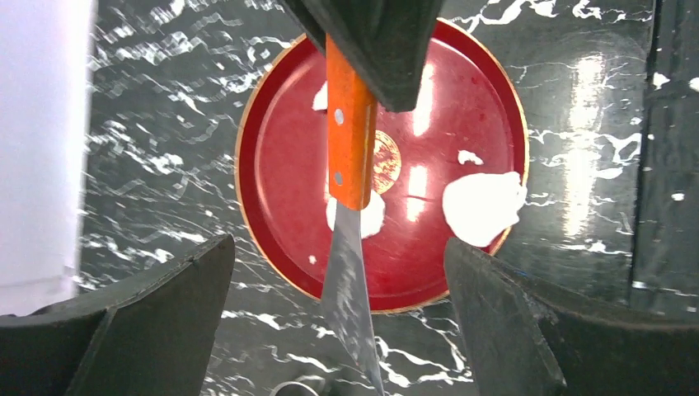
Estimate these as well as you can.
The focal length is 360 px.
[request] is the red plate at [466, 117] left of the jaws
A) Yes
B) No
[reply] B
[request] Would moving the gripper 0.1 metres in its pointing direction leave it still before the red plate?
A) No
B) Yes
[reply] B
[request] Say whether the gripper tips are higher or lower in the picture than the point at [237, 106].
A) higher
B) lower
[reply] B
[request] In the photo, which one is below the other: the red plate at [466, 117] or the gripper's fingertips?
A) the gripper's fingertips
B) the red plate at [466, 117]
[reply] A
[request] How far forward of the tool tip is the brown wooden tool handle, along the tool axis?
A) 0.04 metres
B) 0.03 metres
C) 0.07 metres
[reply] A
